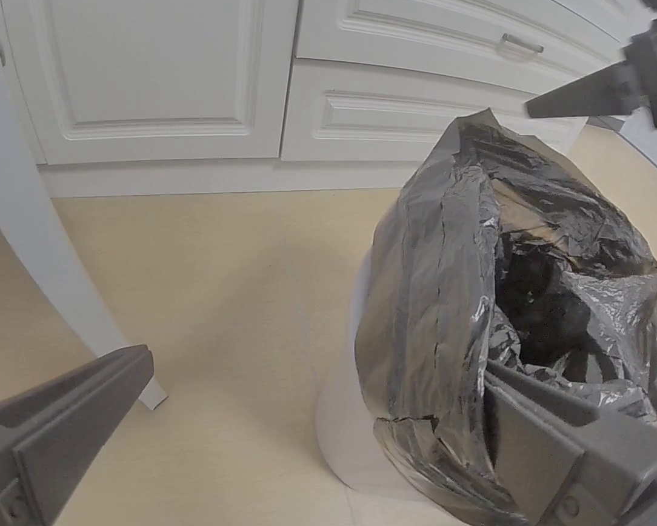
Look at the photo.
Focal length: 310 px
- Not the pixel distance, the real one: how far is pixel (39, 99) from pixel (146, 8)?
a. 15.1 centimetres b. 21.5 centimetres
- b
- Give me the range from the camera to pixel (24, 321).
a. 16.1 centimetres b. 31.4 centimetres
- b
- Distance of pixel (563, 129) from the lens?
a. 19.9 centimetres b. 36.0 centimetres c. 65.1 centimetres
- c
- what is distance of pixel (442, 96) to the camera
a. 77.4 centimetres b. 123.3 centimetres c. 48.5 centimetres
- c
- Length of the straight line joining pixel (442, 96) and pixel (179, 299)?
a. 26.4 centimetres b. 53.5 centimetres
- b
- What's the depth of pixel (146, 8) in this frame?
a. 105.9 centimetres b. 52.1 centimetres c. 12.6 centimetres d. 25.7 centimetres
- d
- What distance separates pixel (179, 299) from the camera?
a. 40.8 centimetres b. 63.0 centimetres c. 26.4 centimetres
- a
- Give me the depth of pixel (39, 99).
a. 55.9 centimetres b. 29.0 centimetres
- b
